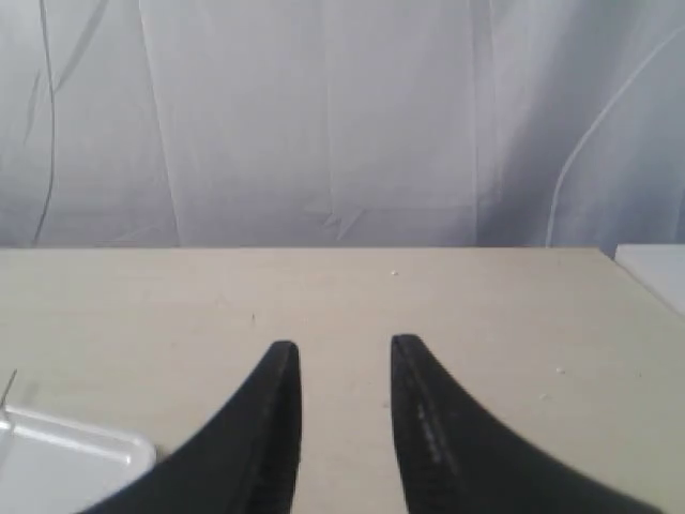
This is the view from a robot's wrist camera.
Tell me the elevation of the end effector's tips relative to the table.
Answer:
I'd estimate 20.7 centimeters.
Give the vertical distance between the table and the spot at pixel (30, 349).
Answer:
It's 0.0 centimeters up.
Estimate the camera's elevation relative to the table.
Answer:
It's 27.9 centimeters up.
